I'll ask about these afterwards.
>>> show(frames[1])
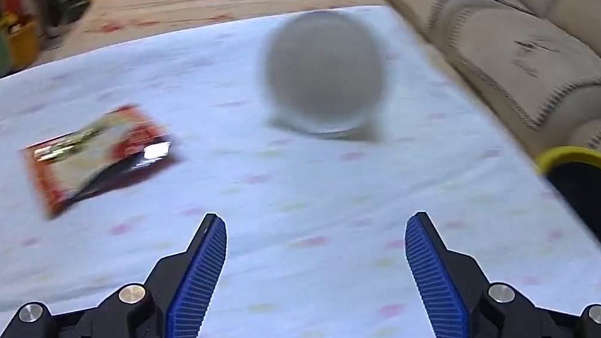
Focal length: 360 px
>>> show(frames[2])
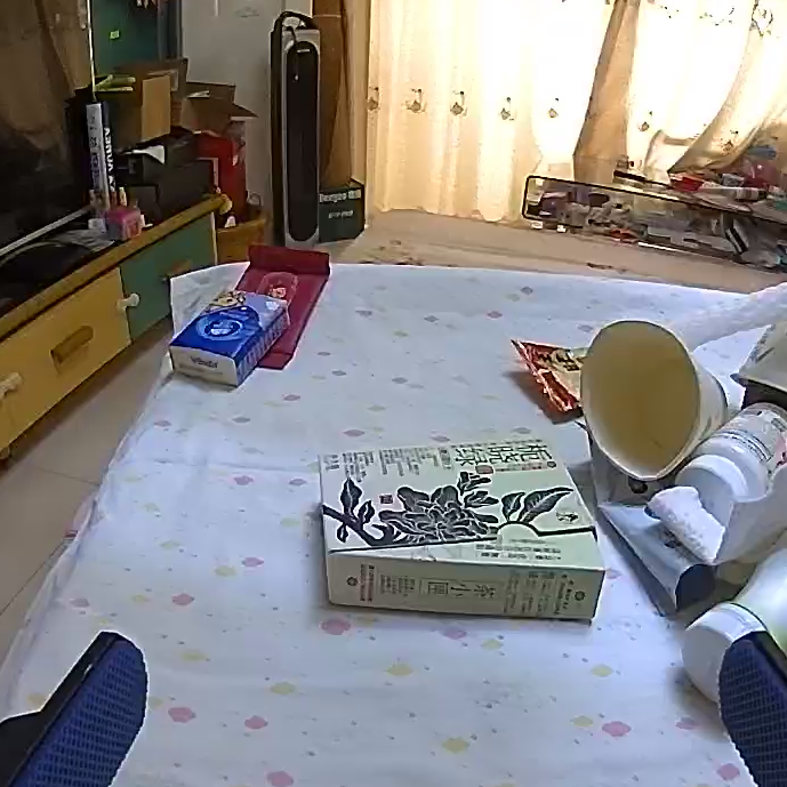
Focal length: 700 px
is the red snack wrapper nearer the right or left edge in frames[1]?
left
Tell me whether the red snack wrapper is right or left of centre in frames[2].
right
